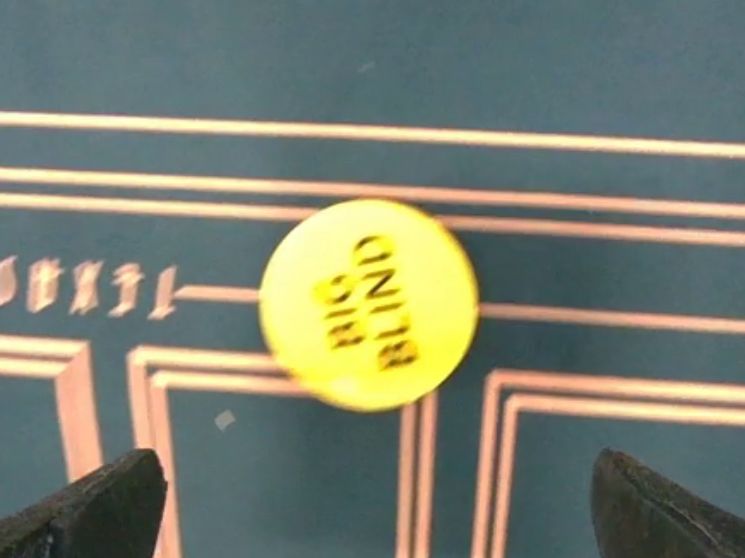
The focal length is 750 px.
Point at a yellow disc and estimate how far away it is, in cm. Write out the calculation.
Position in the image: (367, 286)
Edges: (295, 228), (445, 379)
Apparent size = √((445 − 295)² + (379 − 228)²) = 213 px
Physical size ≈ 5.0 cm
Distance from the camera = focal length × physical size ÷ apparent size = 750 × 5.0 ÷ 213 = 17.6 cm
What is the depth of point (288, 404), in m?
0.193
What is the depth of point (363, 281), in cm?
17.5
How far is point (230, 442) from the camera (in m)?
0.199
